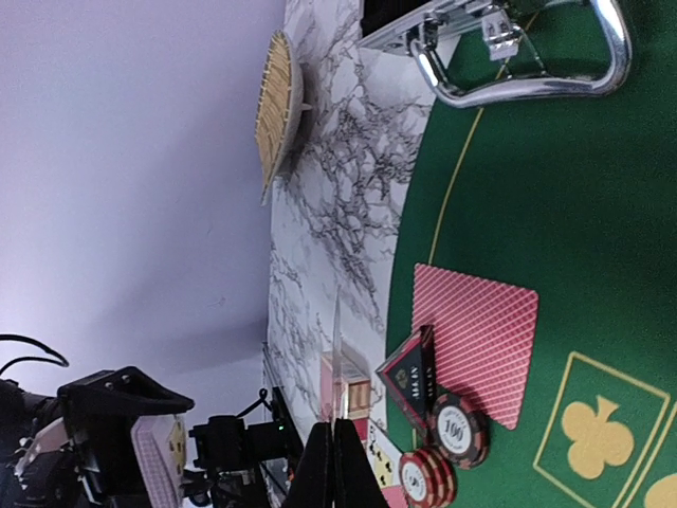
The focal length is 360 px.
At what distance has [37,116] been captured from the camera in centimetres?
43.0

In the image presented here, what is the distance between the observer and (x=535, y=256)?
126 mm

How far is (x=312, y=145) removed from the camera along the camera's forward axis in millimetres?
381

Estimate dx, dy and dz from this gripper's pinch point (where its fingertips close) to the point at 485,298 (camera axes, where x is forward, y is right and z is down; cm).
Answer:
(6.0, 6.9, -3.0)

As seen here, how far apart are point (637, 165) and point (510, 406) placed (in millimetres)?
109

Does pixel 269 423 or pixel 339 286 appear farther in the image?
pixel 269 423

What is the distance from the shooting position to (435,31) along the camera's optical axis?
14.0 cm

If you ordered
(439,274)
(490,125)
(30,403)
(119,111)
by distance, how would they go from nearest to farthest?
(490,125) → (439,274) → (30,403) → (119,111)

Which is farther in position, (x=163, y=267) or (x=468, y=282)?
(x=163, y=267)

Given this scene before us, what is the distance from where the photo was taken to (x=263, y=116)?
0.498m

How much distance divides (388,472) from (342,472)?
0.212m

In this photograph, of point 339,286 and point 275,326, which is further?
point 275,326

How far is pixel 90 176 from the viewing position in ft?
1.631

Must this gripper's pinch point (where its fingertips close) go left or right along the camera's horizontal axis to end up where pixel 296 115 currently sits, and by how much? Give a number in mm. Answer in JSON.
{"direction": "left", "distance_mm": 35}

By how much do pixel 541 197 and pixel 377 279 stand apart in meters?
0.149

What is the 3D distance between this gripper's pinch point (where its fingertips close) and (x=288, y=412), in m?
0.498

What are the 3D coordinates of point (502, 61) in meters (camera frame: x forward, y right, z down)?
(0.130, 0.074, -0.081)

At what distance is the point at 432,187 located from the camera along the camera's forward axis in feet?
0.618

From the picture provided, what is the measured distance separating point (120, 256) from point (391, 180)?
52.2cm

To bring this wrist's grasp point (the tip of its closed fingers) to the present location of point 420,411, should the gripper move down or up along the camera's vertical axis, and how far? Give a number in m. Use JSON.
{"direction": "down", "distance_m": 0.039}

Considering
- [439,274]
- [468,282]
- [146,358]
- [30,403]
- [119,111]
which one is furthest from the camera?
[146,358]

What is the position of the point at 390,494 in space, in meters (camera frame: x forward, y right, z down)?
(0.232, 0.046, 0.185)

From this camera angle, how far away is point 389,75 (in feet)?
0.736

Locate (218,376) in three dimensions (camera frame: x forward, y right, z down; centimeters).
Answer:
(71.0, -23.4, 26.2)

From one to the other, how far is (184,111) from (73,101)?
19.3cm

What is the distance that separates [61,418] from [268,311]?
500mm

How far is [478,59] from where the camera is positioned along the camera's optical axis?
5.69 inches
